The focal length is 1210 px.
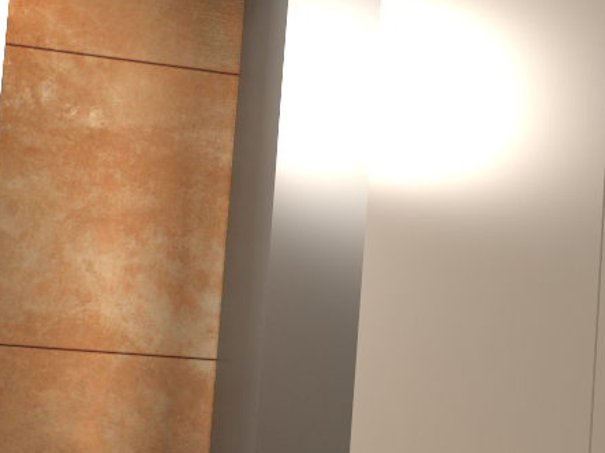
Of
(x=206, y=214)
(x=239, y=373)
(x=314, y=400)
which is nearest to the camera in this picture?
(x=314, y=400)

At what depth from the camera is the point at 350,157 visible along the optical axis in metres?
3.00

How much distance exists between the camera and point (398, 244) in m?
2.38

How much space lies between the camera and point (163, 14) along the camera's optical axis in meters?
4.05

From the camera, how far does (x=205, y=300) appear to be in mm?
4057

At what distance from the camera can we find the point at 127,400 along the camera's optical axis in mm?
3945

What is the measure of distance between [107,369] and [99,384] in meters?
0.06

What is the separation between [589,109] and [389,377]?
0.73 meters

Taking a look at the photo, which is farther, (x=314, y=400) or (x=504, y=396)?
(x=314, y=400)

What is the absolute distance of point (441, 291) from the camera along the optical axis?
2198 mm

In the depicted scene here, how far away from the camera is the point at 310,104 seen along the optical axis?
10.4ft

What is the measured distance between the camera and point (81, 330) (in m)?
3.90

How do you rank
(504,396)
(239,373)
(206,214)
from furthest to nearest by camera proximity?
(206,214) → (239,373) → (504,396)

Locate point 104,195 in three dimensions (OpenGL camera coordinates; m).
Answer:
(-0.65, 0.10, -3.94)

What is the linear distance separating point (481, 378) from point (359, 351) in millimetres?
480

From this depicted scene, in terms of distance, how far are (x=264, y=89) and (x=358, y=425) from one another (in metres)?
1.65

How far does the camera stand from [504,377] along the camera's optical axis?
1.98 meters

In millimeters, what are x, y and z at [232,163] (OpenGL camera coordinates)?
(-237, 215, -4105)

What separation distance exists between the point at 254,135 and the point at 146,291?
627 millimetres

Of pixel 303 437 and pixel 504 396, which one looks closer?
pixel 504 396

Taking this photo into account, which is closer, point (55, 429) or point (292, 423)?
point (292, 423)

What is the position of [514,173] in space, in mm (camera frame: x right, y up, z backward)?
(338, 85, -2013)

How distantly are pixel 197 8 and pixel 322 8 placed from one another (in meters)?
1.02
